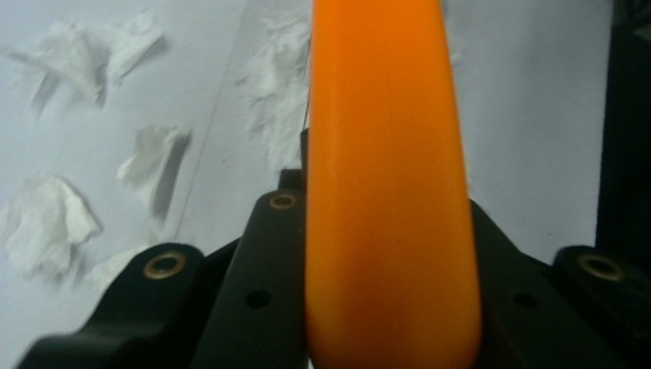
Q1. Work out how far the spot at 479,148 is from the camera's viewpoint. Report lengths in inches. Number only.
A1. 6.7

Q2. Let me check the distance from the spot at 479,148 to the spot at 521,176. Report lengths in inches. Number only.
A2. 0.9

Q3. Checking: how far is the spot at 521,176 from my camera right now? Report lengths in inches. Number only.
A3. 6.5

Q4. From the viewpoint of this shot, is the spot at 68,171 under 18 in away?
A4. yep

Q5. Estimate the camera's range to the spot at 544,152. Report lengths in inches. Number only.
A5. 6.5

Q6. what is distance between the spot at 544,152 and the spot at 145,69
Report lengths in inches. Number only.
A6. 8.9

